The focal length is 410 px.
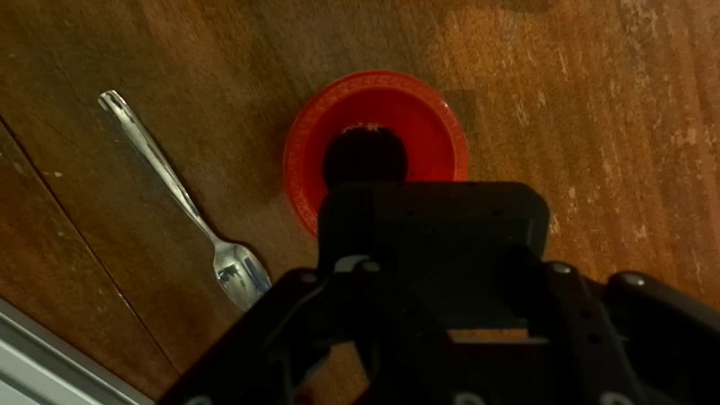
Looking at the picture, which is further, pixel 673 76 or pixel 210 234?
pixel 673 76

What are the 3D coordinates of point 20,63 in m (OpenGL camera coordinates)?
(-0.247, 0.101, -0.298)

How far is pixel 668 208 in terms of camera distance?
464 millimetres

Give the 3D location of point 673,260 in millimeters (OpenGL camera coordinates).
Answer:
(362, -66, -481)

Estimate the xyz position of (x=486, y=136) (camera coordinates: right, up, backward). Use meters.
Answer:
(0.118, 0.064, -0.394)

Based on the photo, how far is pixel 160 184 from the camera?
0.335m

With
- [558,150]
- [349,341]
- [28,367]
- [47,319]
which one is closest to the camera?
[349,341]

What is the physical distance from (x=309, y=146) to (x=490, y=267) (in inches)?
8.04

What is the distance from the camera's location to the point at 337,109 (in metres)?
0.325

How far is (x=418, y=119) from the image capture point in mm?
344

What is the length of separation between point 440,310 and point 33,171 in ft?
1.078

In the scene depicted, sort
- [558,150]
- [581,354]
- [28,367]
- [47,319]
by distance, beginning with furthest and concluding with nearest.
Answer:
[558,150]
[47,319]
[28,367]
[581,354]

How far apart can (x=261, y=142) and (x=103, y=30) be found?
138mm

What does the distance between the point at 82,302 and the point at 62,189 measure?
0.094 metres

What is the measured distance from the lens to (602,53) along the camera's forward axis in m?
0.406

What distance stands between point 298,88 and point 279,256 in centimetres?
14.8

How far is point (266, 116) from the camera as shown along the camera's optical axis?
13.57 inches

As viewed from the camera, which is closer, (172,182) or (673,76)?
(172,182)

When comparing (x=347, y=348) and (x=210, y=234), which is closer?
(x=210, y=234)

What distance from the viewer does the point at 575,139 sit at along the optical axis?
1.371 ft

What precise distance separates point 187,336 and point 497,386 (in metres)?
0.347

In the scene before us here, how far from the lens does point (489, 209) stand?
147 mm

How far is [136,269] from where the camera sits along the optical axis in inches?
13.56
